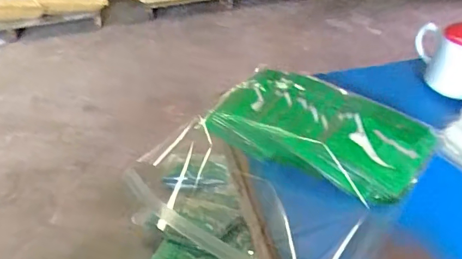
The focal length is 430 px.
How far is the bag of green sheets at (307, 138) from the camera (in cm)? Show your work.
Opposite edges: (227, 92), (418, 176)
Actual size ≈ 27.3 cm
Size in the image = √((418 - 227)² + (176 - 92)²) = 209 px
Depth = focal length × actual size / size in the image = 430 × 27.3 / 209 = 56.2 cm
